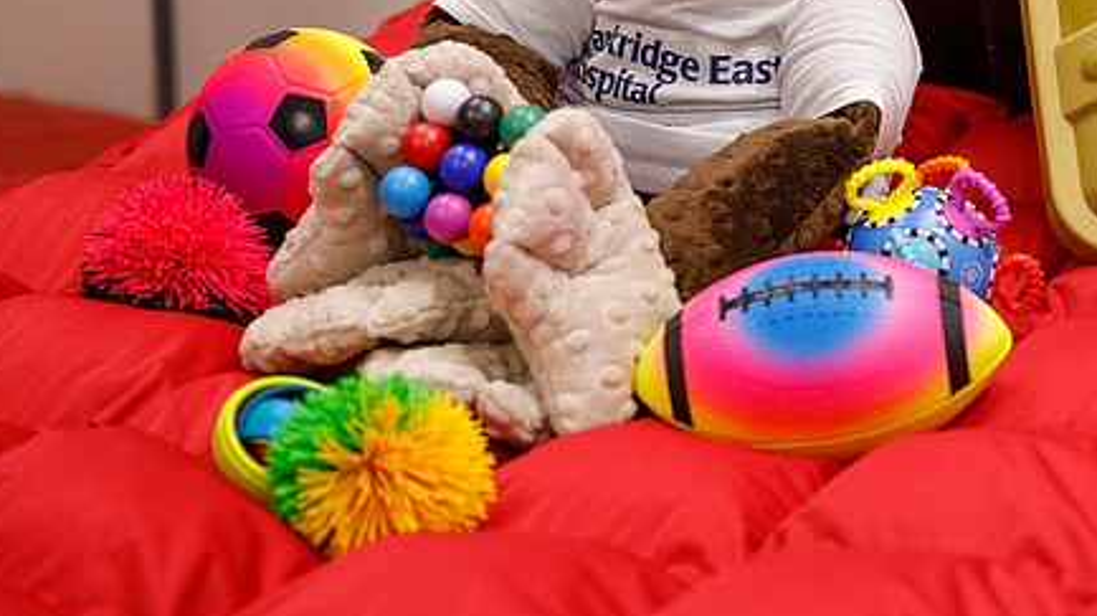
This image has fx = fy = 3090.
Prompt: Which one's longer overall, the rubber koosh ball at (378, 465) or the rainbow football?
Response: the rainbow football

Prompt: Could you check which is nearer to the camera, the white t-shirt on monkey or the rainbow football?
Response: the rainbow football

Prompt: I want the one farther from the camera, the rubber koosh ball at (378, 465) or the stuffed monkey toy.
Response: the stuffed monkey toy

